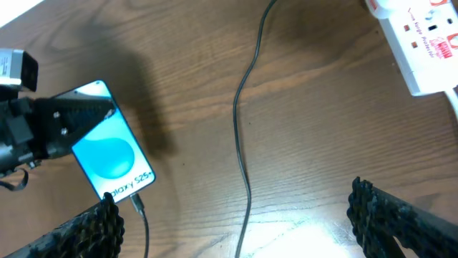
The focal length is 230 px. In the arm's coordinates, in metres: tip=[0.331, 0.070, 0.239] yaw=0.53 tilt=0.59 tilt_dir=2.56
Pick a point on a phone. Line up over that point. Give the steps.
Phone: at (109, 153)
Going straight down, the gripper lands at: (277, 168)
Offset right in the image ≈ -0.206 m
Offset up in the image ≈ 0.020 m
Image right, in the arm's axes = (cos(yaw), sin(yaw)) = (cos(0.53), sin(0.53)) = (0.863, 0.506)
Image up, in the arm's axes = (-sin(yaw), cos(yaw)) = (-0.506, 0.863)
Move = offset right · image right + offset up · image up = -0.206 · (0.863, 0.506) + 0.020 · (-0.506, 0.863) = (-0.188, -0.087) m
New position = tip + move = (0.331, 0.070) + (-0.188, -0.087) = (0.143, -0.017) m
Length of the move = √((-0.188)² + (-0.087)²) = 0.207 m
Lined up already (within 0.02 m)? 0.207 ≥ 0.02, so no
